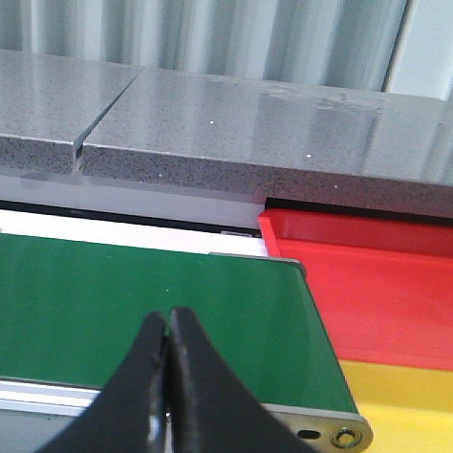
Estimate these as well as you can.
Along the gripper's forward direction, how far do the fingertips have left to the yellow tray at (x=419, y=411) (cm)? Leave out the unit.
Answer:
17.2
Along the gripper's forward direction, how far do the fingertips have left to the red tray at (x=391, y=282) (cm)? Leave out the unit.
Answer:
34.3
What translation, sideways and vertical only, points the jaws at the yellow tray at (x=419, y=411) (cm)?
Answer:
17.6 to the right, 17.7 down
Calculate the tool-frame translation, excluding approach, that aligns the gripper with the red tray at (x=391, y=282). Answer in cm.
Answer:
22.9 to the right, 16.5 down
